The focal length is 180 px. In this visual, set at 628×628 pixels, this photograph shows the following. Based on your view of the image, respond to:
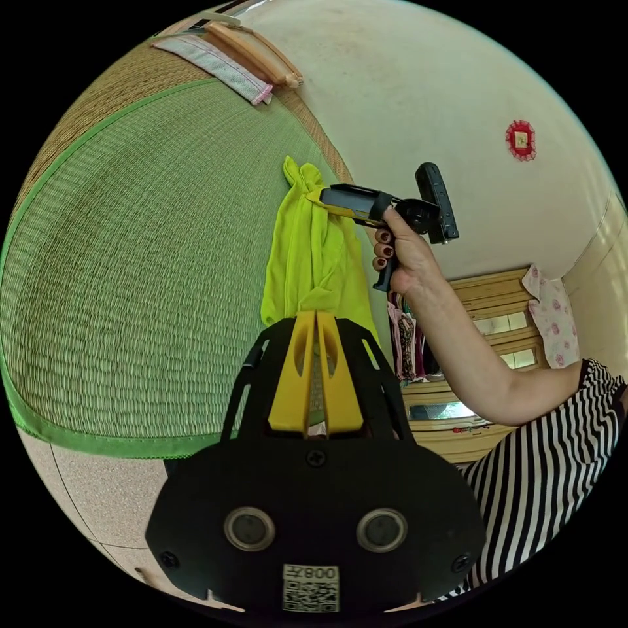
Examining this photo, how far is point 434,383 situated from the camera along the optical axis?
64.14 inches

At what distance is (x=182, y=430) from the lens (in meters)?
0.101

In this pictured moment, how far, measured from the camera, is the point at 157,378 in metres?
0.097

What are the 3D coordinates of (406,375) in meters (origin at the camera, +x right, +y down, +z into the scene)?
(0.561, 0.341, 1.029)

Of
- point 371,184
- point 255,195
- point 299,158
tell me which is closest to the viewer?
point 255,195

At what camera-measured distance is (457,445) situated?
1.250 metres

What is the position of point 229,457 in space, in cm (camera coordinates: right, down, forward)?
(-2.7, 4.4, 4.5)

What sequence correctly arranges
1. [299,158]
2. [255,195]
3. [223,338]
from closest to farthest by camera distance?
[223,338]
[255,195]
[299,158]

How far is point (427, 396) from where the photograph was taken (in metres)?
1.642

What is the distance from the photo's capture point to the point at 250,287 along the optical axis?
0.196 m

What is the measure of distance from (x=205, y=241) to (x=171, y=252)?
0.132 feet

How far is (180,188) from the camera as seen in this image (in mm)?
122

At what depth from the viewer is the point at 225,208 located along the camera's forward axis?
0.570ft

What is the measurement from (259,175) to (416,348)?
1176 millimetres

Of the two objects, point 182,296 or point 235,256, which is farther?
point 235,256

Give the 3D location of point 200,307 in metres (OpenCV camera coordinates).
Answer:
(-0.099, -0.010, 0.140)

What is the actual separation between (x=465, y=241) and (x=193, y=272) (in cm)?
186.8

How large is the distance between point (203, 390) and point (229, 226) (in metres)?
0.170

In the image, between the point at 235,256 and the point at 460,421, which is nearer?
the point at 235,256

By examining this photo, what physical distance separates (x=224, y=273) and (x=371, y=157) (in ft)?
3.501

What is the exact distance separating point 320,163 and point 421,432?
2.298 meters

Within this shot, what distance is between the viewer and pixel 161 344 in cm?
10.5

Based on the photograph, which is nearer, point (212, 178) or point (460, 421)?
point (212, 178)
